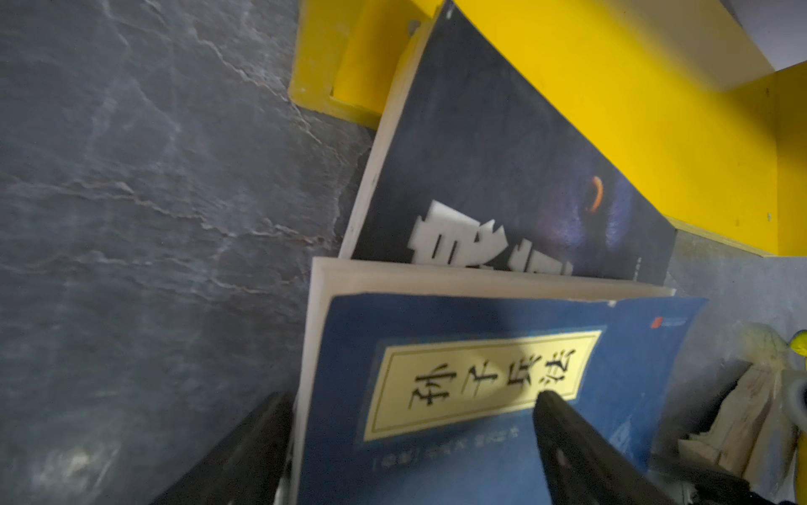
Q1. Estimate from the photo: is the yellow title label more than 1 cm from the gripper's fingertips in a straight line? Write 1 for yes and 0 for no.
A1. 1

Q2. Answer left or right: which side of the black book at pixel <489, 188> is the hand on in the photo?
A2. left

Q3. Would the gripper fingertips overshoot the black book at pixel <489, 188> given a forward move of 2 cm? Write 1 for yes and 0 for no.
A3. 0

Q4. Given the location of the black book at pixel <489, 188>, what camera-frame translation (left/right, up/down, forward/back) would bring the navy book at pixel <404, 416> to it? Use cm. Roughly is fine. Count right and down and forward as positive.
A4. 3, -6, 3

